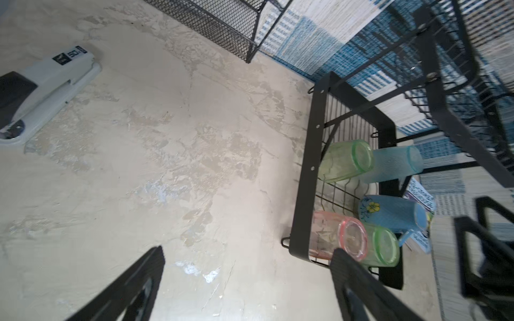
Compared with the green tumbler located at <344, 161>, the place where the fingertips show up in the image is lower.
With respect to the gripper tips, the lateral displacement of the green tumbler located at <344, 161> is 191mm to the right.
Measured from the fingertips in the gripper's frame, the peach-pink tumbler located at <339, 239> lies 143mm to the right, 149mm down and 134mm forward.
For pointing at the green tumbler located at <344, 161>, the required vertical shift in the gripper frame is down.
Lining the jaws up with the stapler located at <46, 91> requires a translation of 253mm to the left and 54mm up.
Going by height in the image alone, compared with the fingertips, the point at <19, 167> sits higher.
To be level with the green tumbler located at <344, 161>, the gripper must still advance 252mm.
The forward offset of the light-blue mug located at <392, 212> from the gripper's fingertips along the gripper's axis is 233mm.
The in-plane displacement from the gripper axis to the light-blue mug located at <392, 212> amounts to 313mm to the right and 190mm down.
